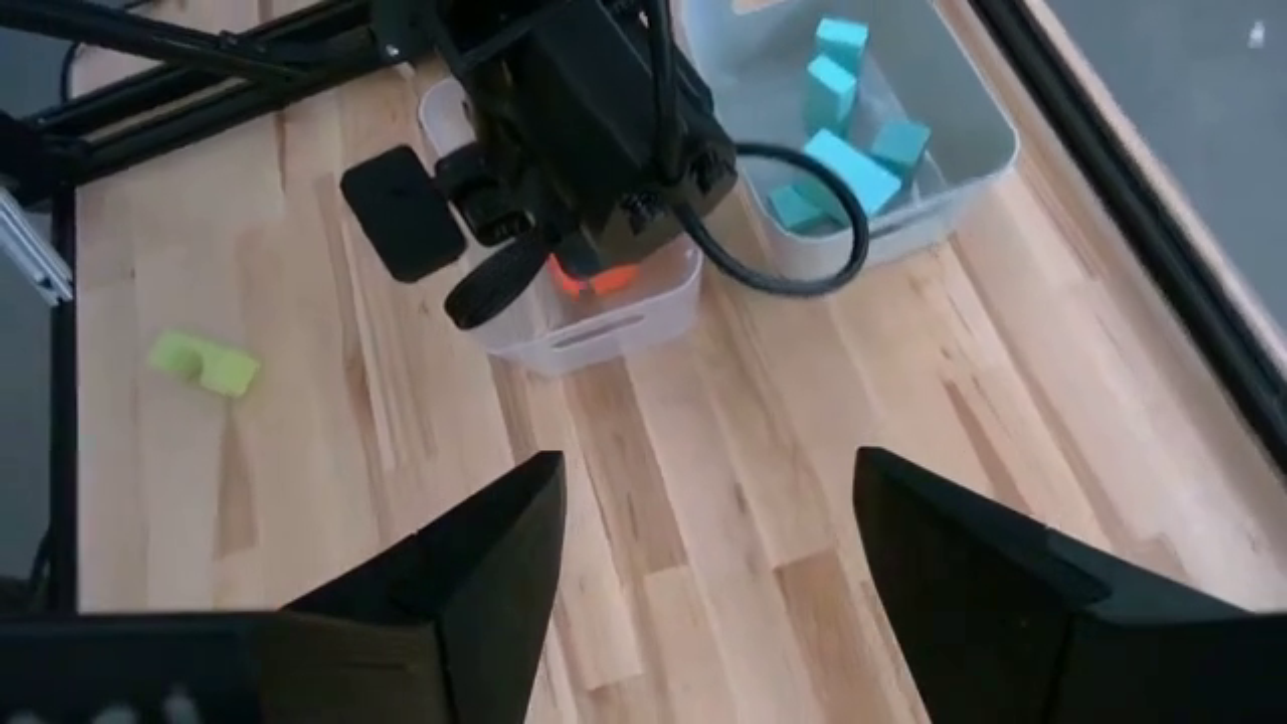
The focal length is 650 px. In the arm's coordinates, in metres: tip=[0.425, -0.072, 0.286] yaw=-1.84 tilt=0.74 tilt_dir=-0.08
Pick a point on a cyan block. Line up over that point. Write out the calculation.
Cyan block: at (833, 83)
Spot straight below the gripper: (762, 571)
Error right in the image ~ 0.061 m
Error up in the image ~ 0.279 m
Image right, in the arm's axes = (cos(yaw), sin(yaw)) = (cos(-1.84), sin(-1.84)) = (-0.266, -0.964)
Image up, in the arm's axes = (-sin(yaw), cos(yaw)) = (0.964, -0.266)
Move = error right * image right + error up * image up = 0.061 * (-0.266, -0.964) + 0.279 * (0.964, -0.266) = (0.253, -0.133) m
Goal = tip + move = (0.425, -0.072) + (0.253, -0.133) = (0.678, -0.205) m
Length of the move = sqrt(0.253**2 + (-0.133)**2) = 0.286 m
Lined up to begin with (within 0.02 m)? 0.286 >= 0.02, so no
